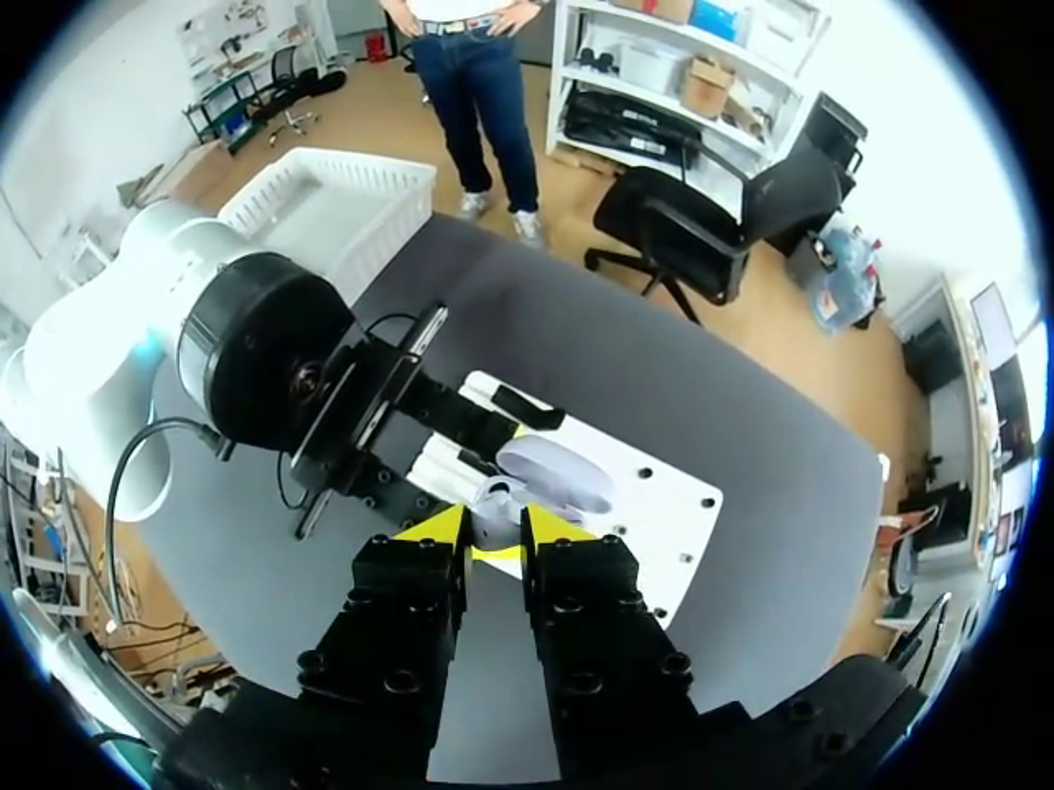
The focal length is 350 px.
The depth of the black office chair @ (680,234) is 775 mm.
